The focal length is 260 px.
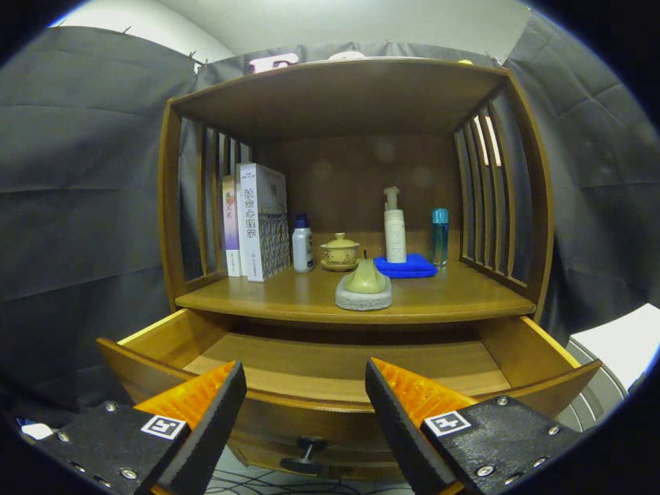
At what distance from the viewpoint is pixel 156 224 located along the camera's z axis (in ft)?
2.813

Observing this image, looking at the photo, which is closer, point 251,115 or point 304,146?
point 251,115

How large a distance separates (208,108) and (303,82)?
0.588 ft

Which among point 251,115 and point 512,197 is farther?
point 251,115

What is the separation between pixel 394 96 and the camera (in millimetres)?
372

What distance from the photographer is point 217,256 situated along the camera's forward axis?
485 millimetres

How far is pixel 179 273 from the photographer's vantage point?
1.190 feet

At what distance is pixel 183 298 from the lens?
353mm

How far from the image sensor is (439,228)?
0.512m

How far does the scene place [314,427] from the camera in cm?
16.3

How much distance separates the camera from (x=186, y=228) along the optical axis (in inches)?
36.89

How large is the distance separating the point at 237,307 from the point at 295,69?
396mm

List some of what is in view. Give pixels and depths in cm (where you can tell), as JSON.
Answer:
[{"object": "small knob", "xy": [310, 446]}, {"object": "countertop", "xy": [295, 296], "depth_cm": 38.1}]

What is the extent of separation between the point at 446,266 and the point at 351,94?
439 millimetres

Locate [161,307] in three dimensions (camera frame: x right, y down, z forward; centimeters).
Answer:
(-65.4, 27.2, 83.5)

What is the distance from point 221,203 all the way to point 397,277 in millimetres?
385

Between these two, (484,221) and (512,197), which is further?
(484,221)

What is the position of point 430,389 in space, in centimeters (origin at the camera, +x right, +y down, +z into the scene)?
(5.1, 7.6, 9.9)
